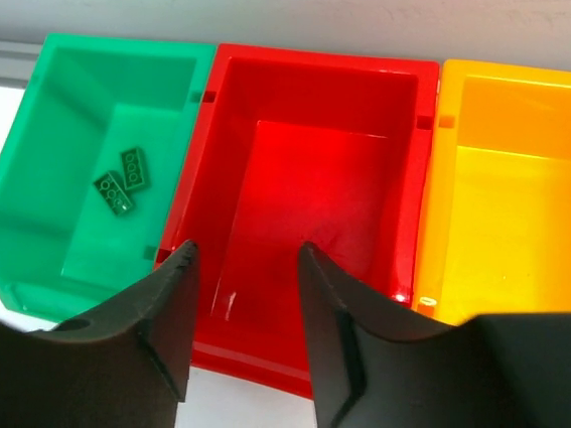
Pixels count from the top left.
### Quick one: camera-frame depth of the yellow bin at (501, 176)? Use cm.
24.5 centimetres.

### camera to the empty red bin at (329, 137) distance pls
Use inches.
10.9 inches.

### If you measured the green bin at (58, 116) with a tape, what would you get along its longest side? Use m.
0.182 metres.

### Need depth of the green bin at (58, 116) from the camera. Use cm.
26.4 centimetres.

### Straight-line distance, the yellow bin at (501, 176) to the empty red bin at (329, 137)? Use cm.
11.0 centimetres.

